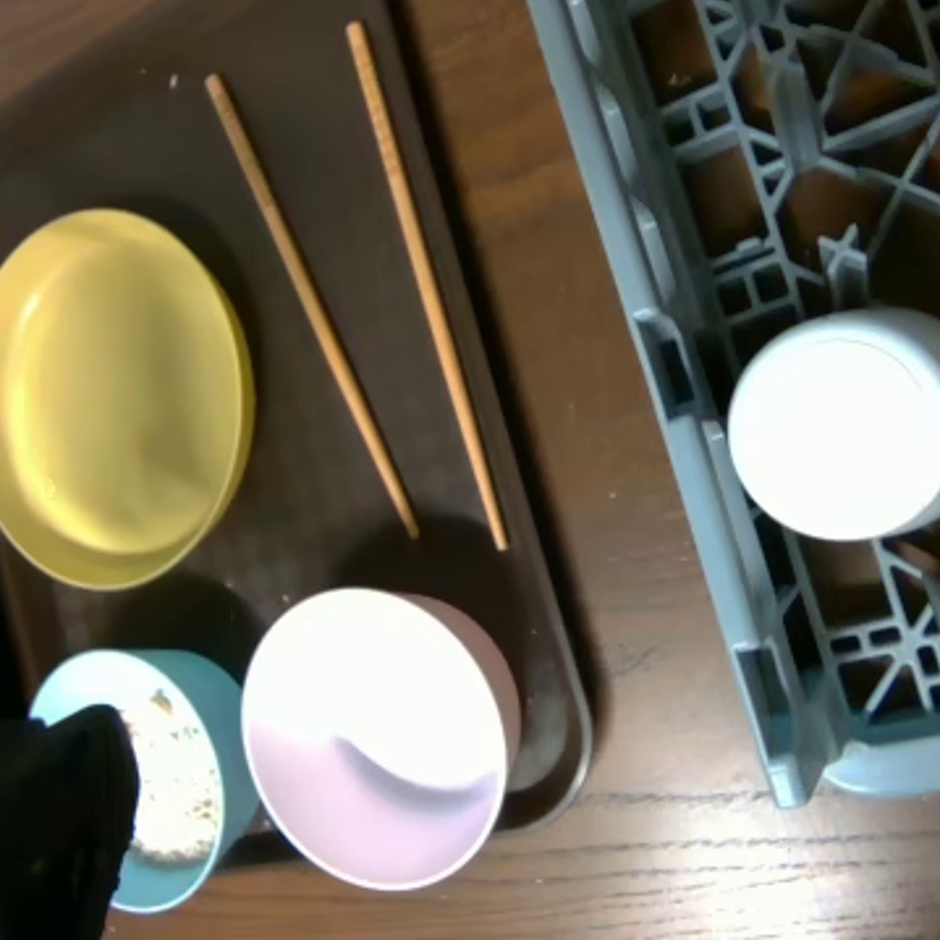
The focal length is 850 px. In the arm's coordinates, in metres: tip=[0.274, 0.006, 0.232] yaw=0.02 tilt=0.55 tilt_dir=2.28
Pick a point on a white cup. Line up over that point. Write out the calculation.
White cup: pixel (862, 430)
Where the gripper would land: (731, 588)
Gap right in the image ≈ 0.033 m
Gap up in the image ≈ 0.042 m
Image right, in the arm's axes = (cos(yaw), sin(yaw)) = (cos(0.02), sin(0.02)) = (1.000, 0.020)
Image up, in the arm's axes = (-sin(yaw), cos(yaw)) = (-0.020, 1.000)
Move = gap right × image right + gap up × image up = 0.033 × (1.000, 0.020) + 0.042 × (-0.020, 1.000) = (0.032, 0.043) m
Target = tip + move = (0.274, 0.006) + (0.032, 0.043) = (0.306, 0.049) m
Length of the move = √(0.032² + 0.043²) = 0.054 m
Lined up before the move (within 0.02 m)? 0.054 ≥ 0.02, so no
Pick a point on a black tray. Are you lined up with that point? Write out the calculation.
Black tray: pixel (106, 140)
Where the gripper would land: (731, 588)
Gap right in the image ≈ -0.327 m
Gap up in the image ≈ 0.194 m
Image right, in the arm's axes = (cos(yaw), sin(yaw)) = (cos(0.02), sin(0.02)) = (1.000, 0.020)
Image up, in the arm's axes = (-sin(yaw), cos(yaw)) = (-0.020, 1.000)
Move = gap right × image right + gap up × image up = -0.327 × (1.000, 0.020) + 0.194 × (-0.020, 1.000) = (-0.331, 0.187) m
Target = tip + move = (0.274, 0.006) + (-0.331, 0.187) = (-0.057, 0.193) m
Length of the move = √((-0.331)² + 0.187²) = 0.380 m
Lined up (within 0.02 m)? 0.380 ≥ 0.02, so no
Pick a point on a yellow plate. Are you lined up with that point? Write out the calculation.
Yellow plate: pixel (106, 373)
Where the gripper would land: (731, 588)
Gap right in the image ≈ -0.329 m
Gap up in the image ≈ 0.076 m
Image right, in the arm's axes = (cos(yaw), sin(yaw)) = (cos(0.02), sin(0.02)) = (1.000, 0.020)
Image up, in the arm's axes = (-sin(yaw), cos(yaw)) = (-0.020, 1.000)
Move = gap right × image right + gap up × image up = -0.329 × (1.000, 0.020) + 0.076 × (-0.020, 1.000) = (-0.331, 0.069) m
Target = tip + move = (0.274, 0.006) + (-0.331, 0.069) = (-0.057, 0.075) m
Length of the move = √((-0.331)² + 0.069²) = 0.338 m
Lined up (within 0.02 m)? 0.338 ≥ 0.02, so no
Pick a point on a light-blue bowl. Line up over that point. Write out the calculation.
Light-blue bowl: pixel (106, 676)
Where the gripper would land: (731, 588)
Gap right in the image ≈ -0.310 m
Gap up in the image ≈ -0.074 m
Image right, in the arm's axes = (cos(yaw), sin(yaw)) = (cos(0.02), sin(0.02)) = (1.000, 0.020)
Image up, in the arm's axes = (-sin(yaw), cos(yaw)) = (-0.020, 1.000)
Move = gap right × image right + gap up × image up = -0.310 × (1.000, 0.020) + (-0.074) × (-0.020, 1.000) = (-0.309, -0.080) m
Target = tip + move = (0.274, 0.006) + (-0.309, -0.080) = (-0.035, -0.074) m
Length of the move = √((-0.309)² + (-0.080)²) = 0.319 m
Lined up before the move (within 0.02 m)? 0.319 ≥ 0.02, so no
